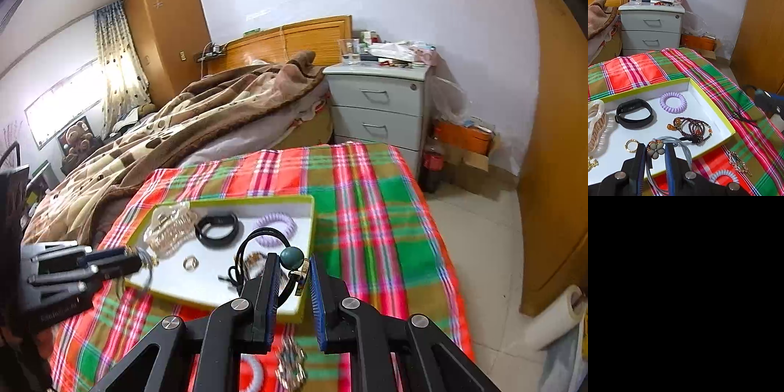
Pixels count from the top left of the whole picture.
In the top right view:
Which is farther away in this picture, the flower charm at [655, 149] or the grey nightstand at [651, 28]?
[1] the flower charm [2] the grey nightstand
[2]
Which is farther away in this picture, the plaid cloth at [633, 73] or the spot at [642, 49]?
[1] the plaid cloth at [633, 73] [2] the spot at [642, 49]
[2]
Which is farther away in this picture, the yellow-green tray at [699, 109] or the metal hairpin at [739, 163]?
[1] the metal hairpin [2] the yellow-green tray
[2]
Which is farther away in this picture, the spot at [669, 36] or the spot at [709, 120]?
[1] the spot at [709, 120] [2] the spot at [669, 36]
[2]
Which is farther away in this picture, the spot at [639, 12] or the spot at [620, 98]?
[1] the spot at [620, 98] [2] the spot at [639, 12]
[2]
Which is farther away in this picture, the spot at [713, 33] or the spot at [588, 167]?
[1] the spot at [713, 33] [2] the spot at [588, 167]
[1]
